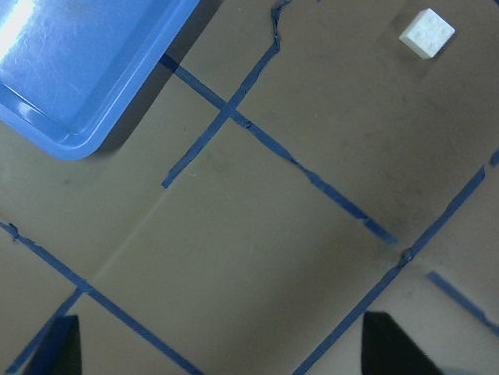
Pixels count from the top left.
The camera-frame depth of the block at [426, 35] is 0.423 meters.
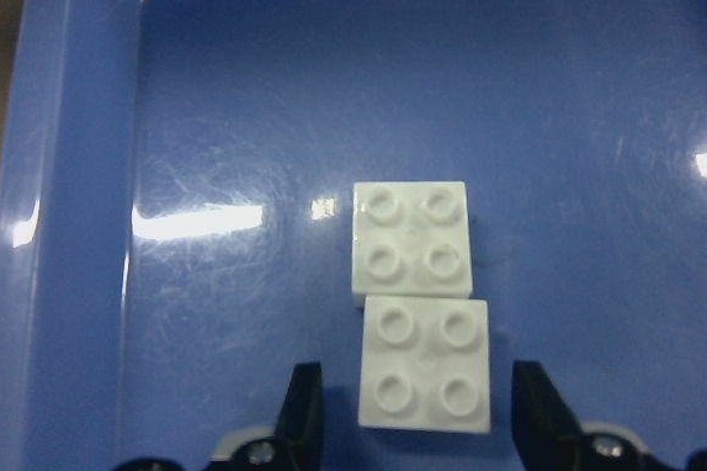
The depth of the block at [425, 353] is 0.148 meters.
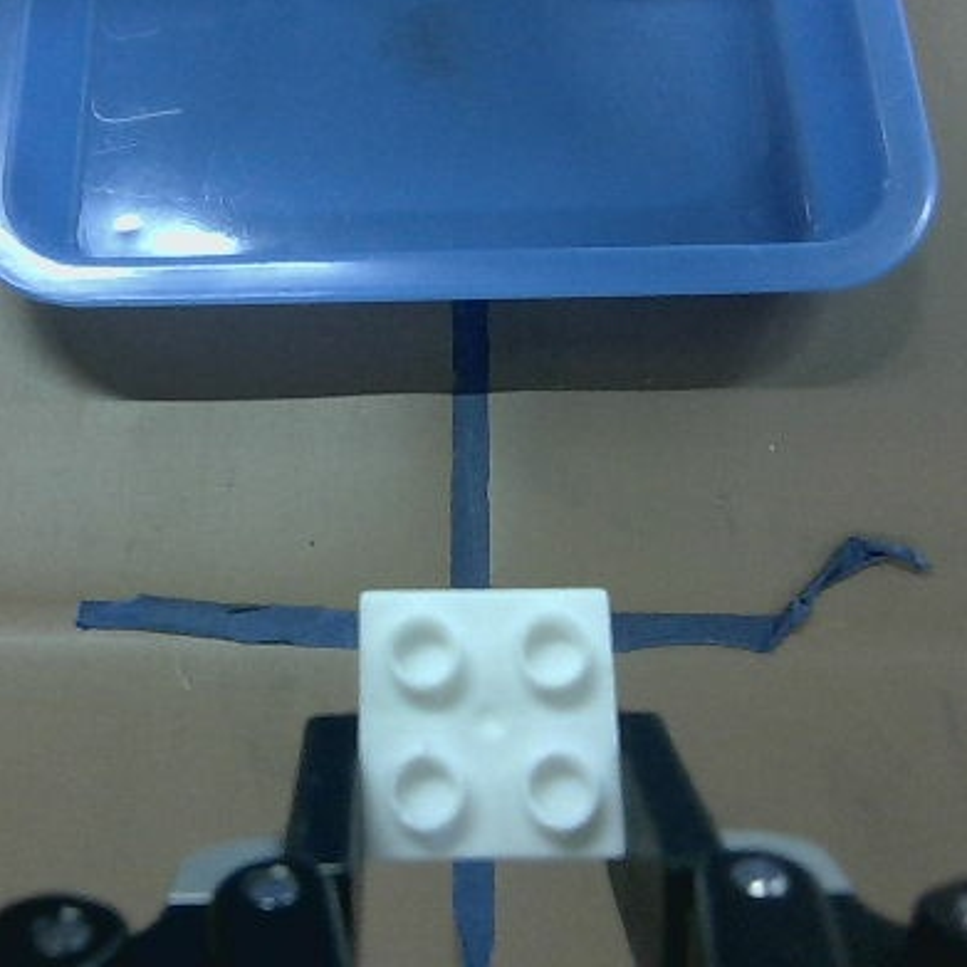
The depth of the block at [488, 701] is 0.147 meters.
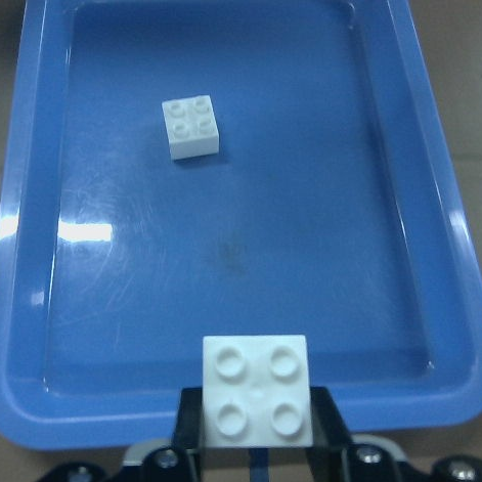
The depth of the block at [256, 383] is 0.145 meters.
